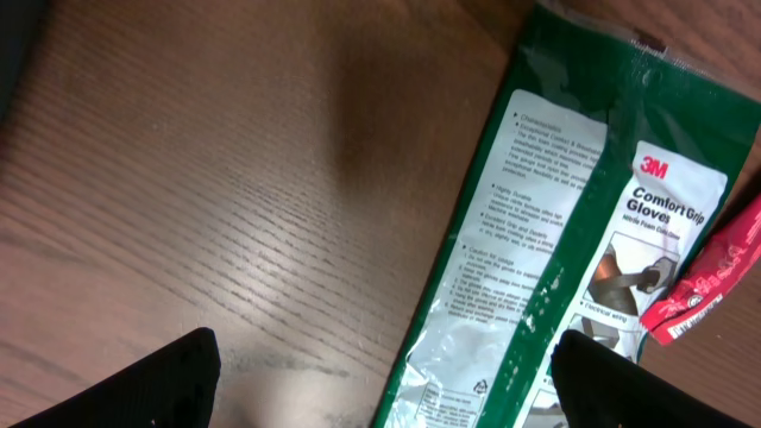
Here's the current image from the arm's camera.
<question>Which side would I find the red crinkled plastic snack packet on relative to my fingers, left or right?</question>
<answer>Right</answer>
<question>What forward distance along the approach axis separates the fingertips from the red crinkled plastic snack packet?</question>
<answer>10.0 cm</answer>
